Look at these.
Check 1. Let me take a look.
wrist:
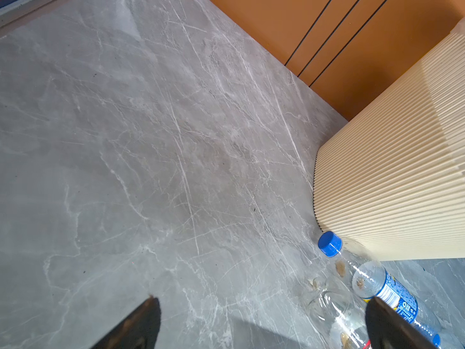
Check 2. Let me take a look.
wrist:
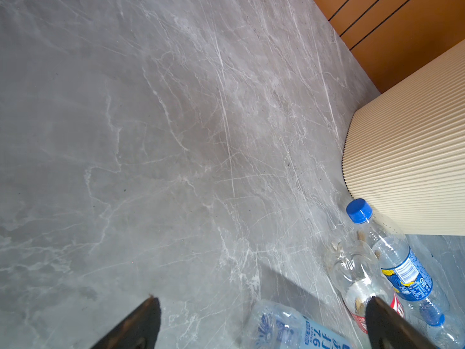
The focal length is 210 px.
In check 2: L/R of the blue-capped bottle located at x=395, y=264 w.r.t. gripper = right
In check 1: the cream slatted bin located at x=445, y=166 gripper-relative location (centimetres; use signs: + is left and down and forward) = [-17.9, -1.2, 13.1]
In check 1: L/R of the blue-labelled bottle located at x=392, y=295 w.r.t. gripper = right
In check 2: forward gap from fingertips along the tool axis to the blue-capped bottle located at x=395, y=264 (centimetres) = 16.3
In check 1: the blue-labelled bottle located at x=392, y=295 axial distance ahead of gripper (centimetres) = 14.7
